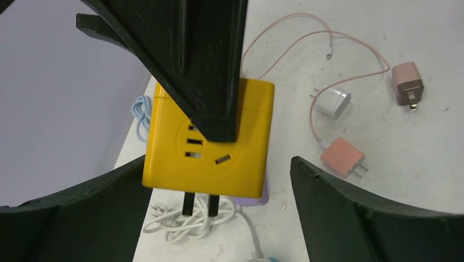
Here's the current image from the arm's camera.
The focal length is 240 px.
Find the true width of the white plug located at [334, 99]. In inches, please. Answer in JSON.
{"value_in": 1.7}

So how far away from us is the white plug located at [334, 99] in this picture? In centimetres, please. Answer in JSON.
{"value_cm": 36.4}

